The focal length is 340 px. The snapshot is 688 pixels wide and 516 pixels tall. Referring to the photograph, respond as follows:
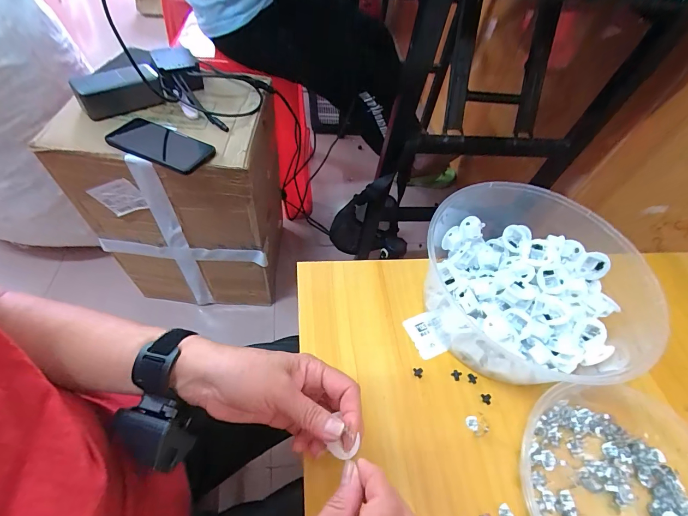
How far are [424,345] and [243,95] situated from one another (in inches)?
22.56

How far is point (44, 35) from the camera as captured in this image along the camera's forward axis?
1.992 ft

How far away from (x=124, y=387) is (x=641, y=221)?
2.706 feet

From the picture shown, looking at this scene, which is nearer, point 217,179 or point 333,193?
point 217,179

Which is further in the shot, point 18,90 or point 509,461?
point 18,90

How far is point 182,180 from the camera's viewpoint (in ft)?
1.83

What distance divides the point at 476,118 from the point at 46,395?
1.23 m

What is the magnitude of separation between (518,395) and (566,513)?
10.0 cm

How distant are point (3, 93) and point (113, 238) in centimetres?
29.5

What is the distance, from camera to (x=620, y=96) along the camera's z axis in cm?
57.0

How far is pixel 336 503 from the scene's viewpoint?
0.21 meters

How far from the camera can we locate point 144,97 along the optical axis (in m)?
0.55

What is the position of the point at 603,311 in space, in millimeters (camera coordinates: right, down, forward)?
(273, 56, 353)

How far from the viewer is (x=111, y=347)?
0.27m

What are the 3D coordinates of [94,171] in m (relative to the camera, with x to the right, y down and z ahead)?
(-0.407, -0.142, 0.546)

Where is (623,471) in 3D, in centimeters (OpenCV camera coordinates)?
(26.5, 20.2, 31.9)

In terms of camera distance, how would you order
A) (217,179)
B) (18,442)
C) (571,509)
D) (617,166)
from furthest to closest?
(617,166) → (217,179) → (571,509) → (18,442)

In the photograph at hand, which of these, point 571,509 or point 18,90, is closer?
point 571,509

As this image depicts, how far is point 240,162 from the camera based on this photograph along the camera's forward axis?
541mm

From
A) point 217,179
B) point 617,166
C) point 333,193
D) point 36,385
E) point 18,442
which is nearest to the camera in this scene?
point 18,442

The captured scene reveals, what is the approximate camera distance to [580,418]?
1.115ft

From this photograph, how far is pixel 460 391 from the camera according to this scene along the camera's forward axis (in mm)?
350

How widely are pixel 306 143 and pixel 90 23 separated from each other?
172.5 centimetres
